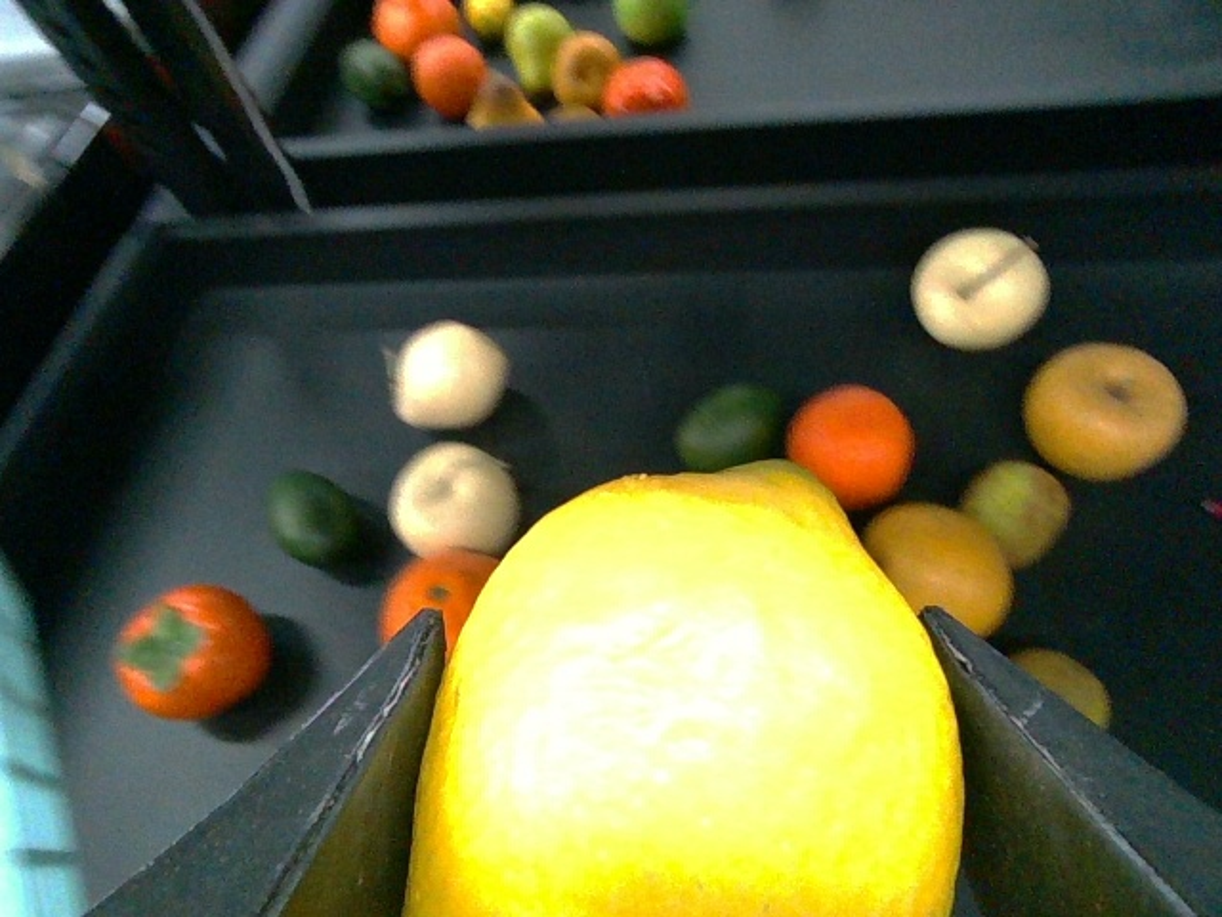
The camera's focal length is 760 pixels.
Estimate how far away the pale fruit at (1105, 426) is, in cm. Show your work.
Real span ~ 8.7 cm
Edge pixels: (1105, 342), (1105, 480)
Span in pixels = 480 - 342 = 138 px
Depth = focal length * real span / span in pixels = 760 * 8.7 / 138 = 47.9 cm
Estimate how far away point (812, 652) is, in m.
0.076
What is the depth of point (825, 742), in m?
0.072
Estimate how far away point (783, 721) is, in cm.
7.2
